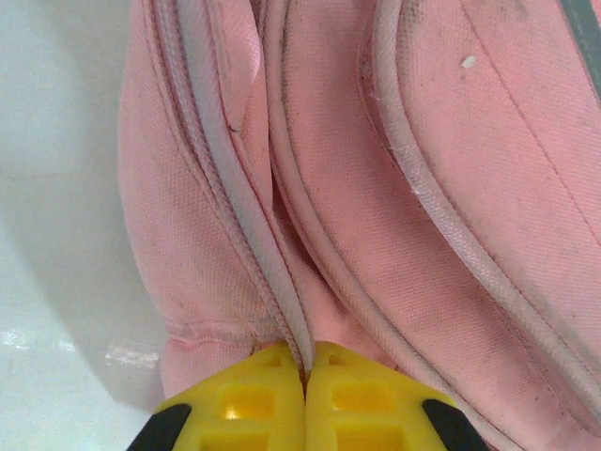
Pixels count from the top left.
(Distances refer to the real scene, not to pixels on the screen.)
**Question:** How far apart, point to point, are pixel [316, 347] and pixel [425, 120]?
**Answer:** 61 millimetres.

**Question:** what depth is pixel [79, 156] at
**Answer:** 126 millimetres.

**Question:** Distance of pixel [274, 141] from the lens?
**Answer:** 92 millimetres.

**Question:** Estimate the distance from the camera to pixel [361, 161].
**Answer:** 99 millimetres.

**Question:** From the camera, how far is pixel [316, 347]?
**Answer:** 87 millimetres.

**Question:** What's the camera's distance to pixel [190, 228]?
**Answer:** 84 millimetres.

